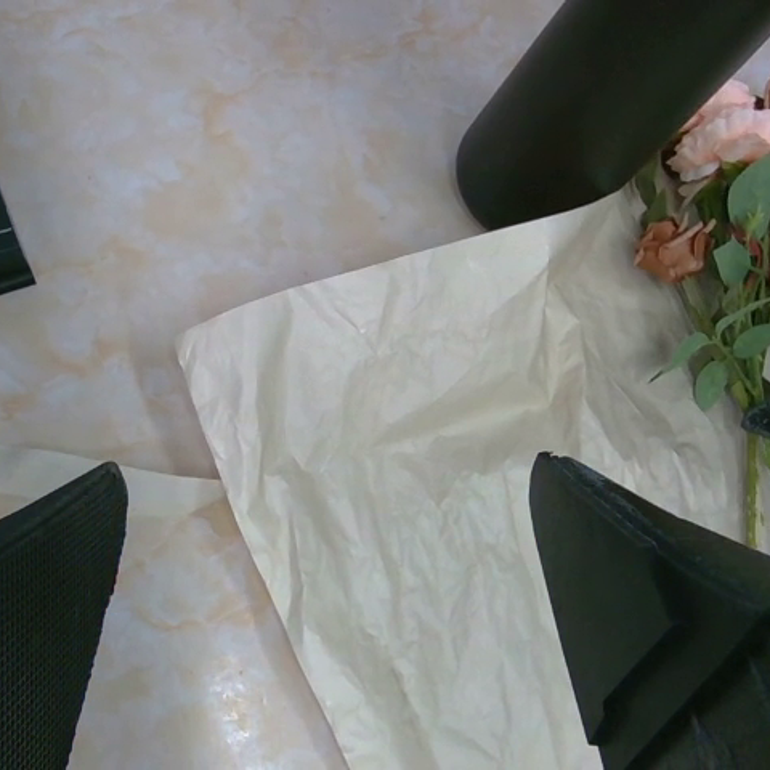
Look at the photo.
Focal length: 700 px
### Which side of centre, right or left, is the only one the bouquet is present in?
Right

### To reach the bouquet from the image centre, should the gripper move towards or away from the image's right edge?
Towards

